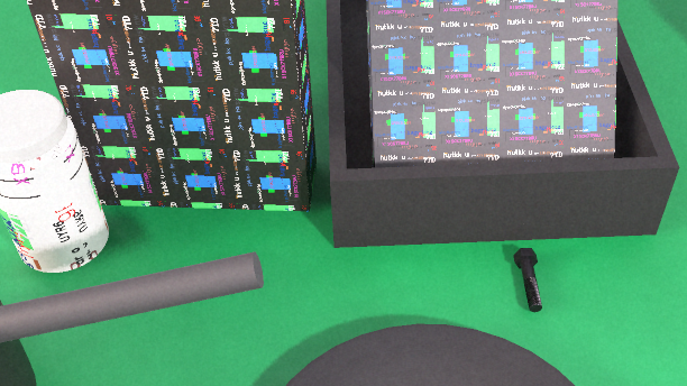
i need the depth for the box at (181, 69)
Answer in mm.
=> Somewhere near 627 millimetres.
Less than 310 millimetres from the camera: is that where the bolt at (527, 267) is? Answer yes or no.
=> no
Give the depth of the surface at (345, 8) relative to the camera. Answer in mm.
=> Roughly 929 millimetres.
Tell me the distance from the viewpoint to the surface at (608, 90). Answer in mm.
=> It's roughly 682 millimetres from the lens.
How far away from the viewer does the jar at (38, 180) sit in mm?
=> 612 millimetres or so.
Compute the depth of the surface at (538, 222) in camera coordinates. Answer in mm.
=> Looks like 680 millimetres.
Work out how far the surface at (253, 65) is from the camera's viewpoint. Answer in mm.
=> The depth is 620 millimetres.
The surface at (300, 135) is less than 430 millimetres from camera, true? Answer yes or no.
=> no
